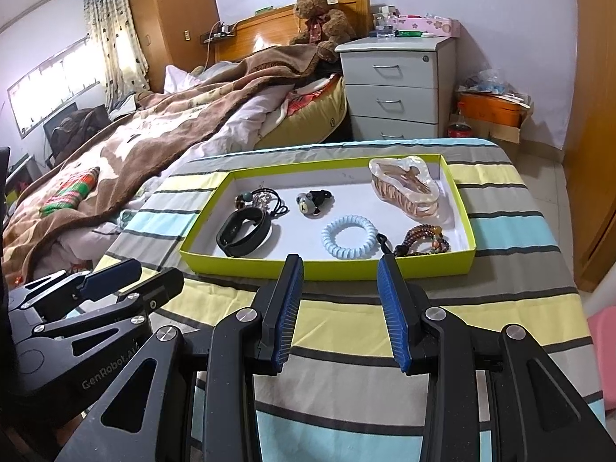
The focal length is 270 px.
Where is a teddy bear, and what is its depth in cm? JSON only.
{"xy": [329, 28], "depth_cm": 102.1}
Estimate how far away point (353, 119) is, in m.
1.133
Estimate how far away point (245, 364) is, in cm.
6.0
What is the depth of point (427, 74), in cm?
84.8
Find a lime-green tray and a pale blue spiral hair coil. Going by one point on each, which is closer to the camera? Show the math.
Lime-green tray: pixel (294, 234), depth ≈ 27.9 cm
Pale blue spiral hair coil: pixel (339, 252), depth ≈ 25.0 cm
Depths: 25.0 < 27.9
Closer to the camera: pale blue spiral hair coil
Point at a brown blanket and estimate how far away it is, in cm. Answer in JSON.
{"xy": [132, 150], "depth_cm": 73.0}
